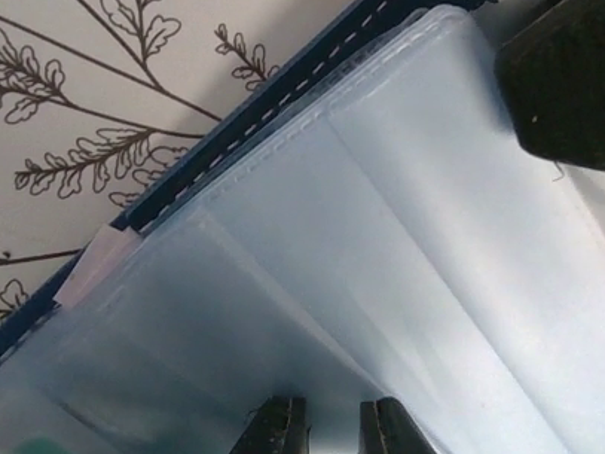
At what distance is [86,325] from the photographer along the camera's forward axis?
0.268 feet

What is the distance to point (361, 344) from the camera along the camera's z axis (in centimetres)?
9.4

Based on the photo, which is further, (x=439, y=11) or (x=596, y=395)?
(x=596, y=395)

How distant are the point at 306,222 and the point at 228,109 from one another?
1.8cm

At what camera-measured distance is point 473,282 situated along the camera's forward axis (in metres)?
0.09

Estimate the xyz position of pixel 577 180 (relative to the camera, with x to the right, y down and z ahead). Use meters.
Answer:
(0.041, -0.007, 0.094)

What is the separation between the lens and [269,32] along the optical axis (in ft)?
0.28

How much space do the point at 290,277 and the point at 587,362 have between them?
54 millimetres

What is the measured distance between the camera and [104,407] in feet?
0.28

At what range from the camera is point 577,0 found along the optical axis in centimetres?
6.8

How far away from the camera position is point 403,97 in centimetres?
8.3

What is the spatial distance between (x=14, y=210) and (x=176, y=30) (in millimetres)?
30

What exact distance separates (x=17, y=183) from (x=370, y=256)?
0.05m

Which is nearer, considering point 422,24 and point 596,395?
point 422,24

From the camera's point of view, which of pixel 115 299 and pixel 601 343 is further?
pixel 601 343

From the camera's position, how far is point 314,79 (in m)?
0.09

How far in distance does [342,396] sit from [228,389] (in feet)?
0.06

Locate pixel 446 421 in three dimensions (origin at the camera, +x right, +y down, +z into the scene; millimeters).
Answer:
(23, 31, 102)

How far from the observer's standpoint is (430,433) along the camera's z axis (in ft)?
0.34

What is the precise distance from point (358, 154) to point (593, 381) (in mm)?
59

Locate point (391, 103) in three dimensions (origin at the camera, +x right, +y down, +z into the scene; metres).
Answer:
(0.012, -0.016, 0.083)
